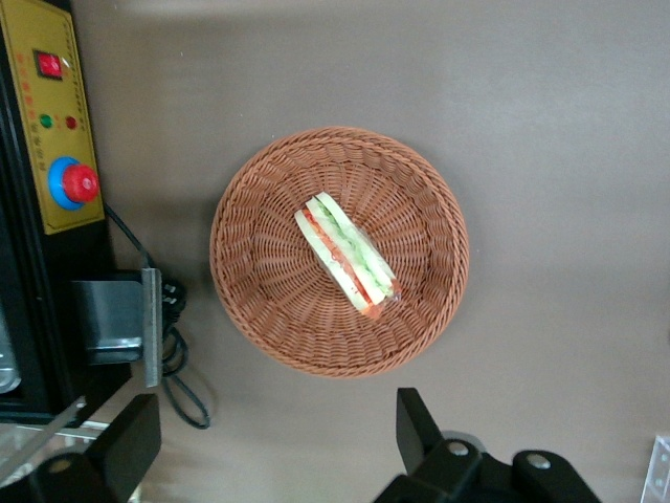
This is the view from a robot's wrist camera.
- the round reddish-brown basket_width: 0.289 metres
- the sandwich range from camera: 0.411 metres
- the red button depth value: 0.441 metres
